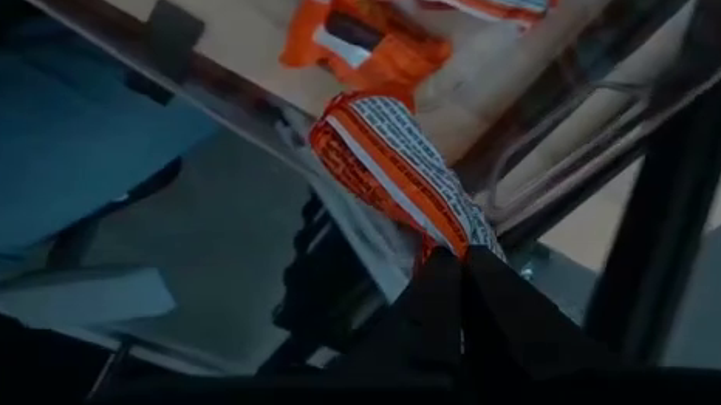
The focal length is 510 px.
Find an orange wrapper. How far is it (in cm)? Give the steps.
Location: (427, 224)
Edges: (376, 209), (443, 161)
Span in pixels = √((443 - 376)² + (209 - 161)²) = 82 px
Actual span ≈ 1.9 cm
Depth = focal length · actual span / span in pixels = 510 · 1.9 / 82 = 11.8 cm
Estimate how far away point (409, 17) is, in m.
0.257
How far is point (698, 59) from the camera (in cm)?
18.8
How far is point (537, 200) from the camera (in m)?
0.298
